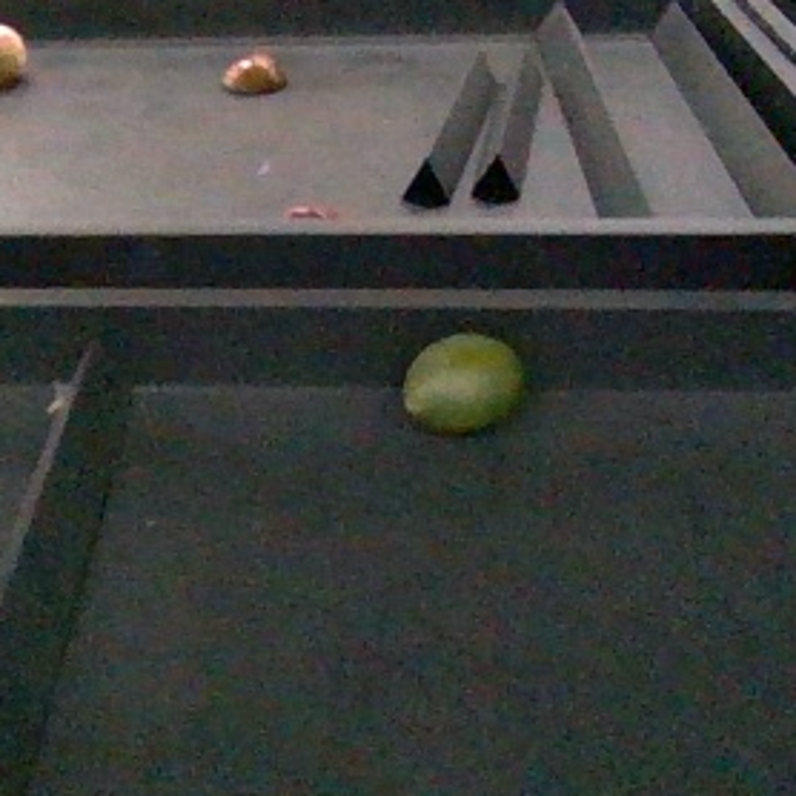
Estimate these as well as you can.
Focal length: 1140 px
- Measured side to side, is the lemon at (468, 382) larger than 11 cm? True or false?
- False.
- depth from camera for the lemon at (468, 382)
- Roughly 786 mm.
